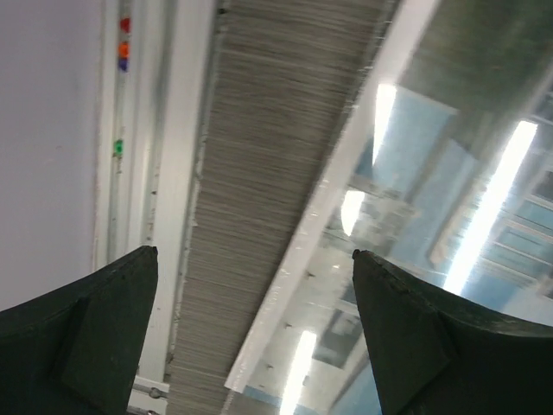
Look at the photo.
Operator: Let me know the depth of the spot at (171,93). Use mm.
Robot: Around 217 millimeters
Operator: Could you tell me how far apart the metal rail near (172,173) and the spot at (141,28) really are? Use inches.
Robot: Around 3.4 inches
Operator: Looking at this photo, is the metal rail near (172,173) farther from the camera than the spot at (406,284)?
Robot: Yes
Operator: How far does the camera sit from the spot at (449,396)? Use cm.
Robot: Around 7.5 centimeters
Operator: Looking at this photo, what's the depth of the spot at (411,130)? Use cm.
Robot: Around 19.6 centimeters
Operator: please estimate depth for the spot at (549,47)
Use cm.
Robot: Around 17.5 centimeters
